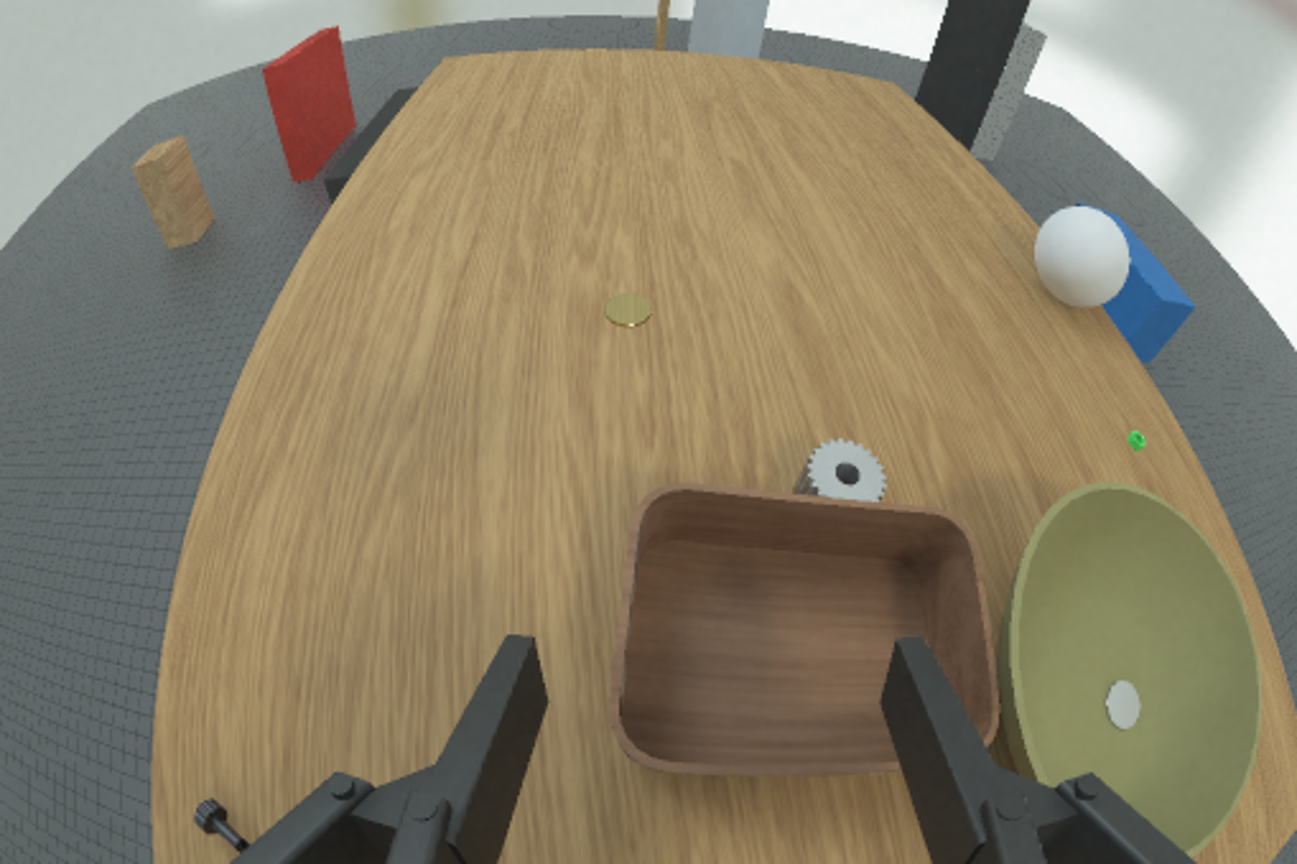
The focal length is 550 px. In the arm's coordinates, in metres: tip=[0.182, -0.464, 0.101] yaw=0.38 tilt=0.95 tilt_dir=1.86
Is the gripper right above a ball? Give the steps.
Ball: at (1081, 256)
Going straight down, the gripper lands at: (691, 706)
Offset right in the image ~ 0.219 m
Offset up in the image ~ 0.218 m
Image right, in the arm's axes = (cos(yaw), sin(yaw)) = (cos(0.38), sin(0.38)) = (0.929, 0.371)
Image up, in the arm's axes = (-sin(yaw), cos(yaw)) = (-0.371, 0.929)
Move = offset right * image right + offset up * image up = 0.219 * (0.929, 0.371) + 0.218 * (-0.371, 0.929) = (0.123, 0.284) m
Target = tip + move = (0.182, -0.464) + (0.123, 0.284) = (0.305, -0.180) m
Length of the move = sqrt(0.123**2 + 0.284**2) = 0.309 m
Lined up (within 0.02 m)? 0.309 >= 0.02, so no
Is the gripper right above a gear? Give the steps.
Gear: at (847, 467)
Going straight down, the gripper lands at: (691, 706)
Offset right in the image ~ 0.049 m
Offset up in the image ~ 0.076 m
Image right, in the arm's axes = (cos(yaw), sin(yaw)) = (cos(0.38), sin(0.38)) = (0.929, 0.371)
Image up, in the arm's axes = (-sin(yaw), cos(yaw)) = (-0.371, 0.929)
Move = offset right * image right + offset up * image up = 0.049 * (0.929, 0.371) + 0.076 * (-0.371, 0.929) = (0.017, 0.089) m
Target = tip + move = (0.182, -0.464) + (0.017, 0.089) = (0.199, -0.375) m
Length of the move = sqrt(0.017**2 + 0.089**2) = 0.091 m
Lined up (within 0.02 m)? 0.091 >= 0.02, so no
